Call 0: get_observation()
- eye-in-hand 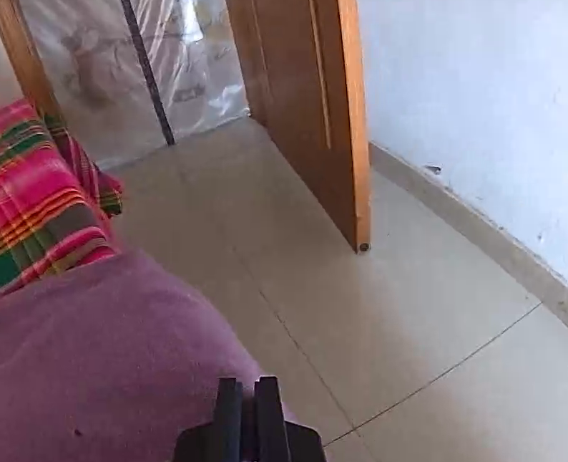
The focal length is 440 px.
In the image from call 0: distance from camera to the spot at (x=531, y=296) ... 39 in.
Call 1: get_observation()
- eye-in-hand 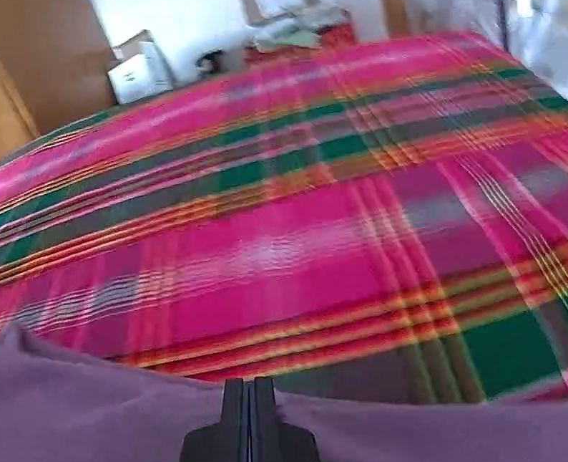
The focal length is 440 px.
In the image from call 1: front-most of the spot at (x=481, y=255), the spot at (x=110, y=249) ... The spot at (x=481, y=255).
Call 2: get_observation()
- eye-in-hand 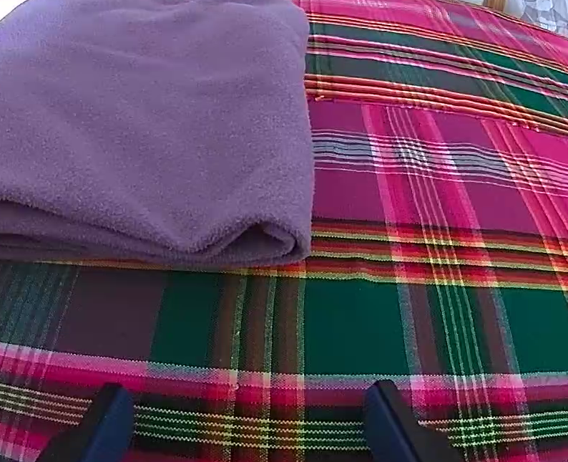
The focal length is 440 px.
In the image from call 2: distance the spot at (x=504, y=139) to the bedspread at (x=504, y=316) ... 5 in.
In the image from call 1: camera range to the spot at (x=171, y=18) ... 53 in.
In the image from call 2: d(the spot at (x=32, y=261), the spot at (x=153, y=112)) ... 3 in.
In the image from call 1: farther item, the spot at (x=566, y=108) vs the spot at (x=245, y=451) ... The spot at (x=566, y=108).
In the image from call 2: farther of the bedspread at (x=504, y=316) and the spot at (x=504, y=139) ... The spot at (x=504, y=139).
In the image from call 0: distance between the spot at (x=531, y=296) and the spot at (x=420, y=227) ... 15 in.
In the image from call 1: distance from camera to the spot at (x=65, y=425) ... 6 in.
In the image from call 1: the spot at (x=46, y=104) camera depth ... 44 in.
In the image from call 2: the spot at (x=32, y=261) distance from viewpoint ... 6 in.
